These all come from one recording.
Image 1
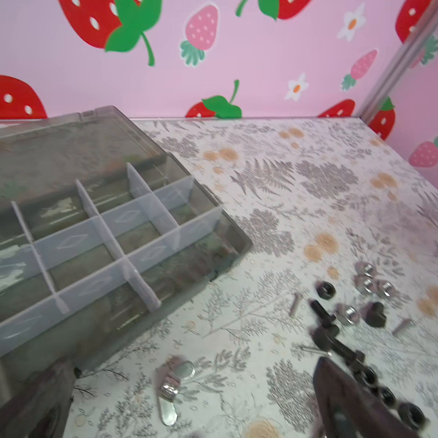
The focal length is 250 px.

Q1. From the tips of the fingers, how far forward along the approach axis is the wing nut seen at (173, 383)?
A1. 3.7 inches.

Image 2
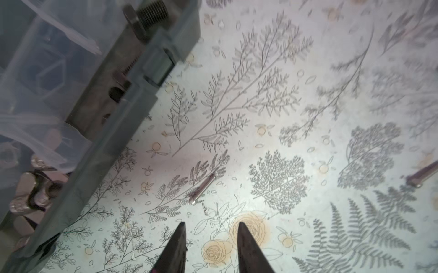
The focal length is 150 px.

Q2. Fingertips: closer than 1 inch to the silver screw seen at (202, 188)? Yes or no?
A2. No.

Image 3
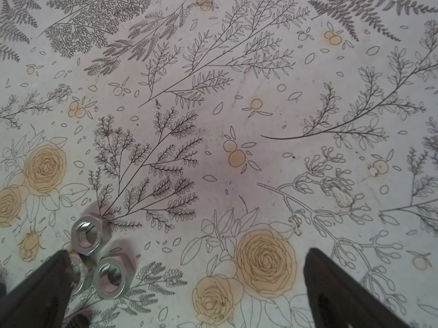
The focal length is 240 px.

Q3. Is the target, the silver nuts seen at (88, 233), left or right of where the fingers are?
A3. Left.

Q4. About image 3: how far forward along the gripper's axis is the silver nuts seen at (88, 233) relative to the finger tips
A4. 2.4 inches.

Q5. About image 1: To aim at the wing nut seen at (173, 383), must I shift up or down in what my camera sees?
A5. Down.

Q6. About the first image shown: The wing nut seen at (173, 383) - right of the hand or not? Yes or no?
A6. No.

